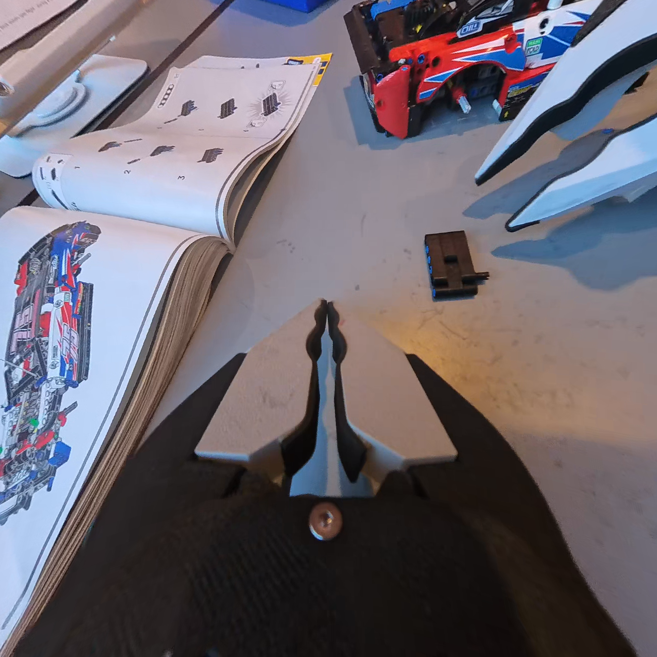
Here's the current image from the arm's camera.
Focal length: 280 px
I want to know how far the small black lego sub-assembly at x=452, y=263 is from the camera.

About 172 mm

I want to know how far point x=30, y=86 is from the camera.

About 246 mm

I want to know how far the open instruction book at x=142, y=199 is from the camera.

About 211 mm

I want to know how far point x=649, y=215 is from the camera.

About 166 mm

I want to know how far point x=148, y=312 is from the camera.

About 164 mm

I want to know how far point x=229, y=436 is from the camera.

About 68 mm

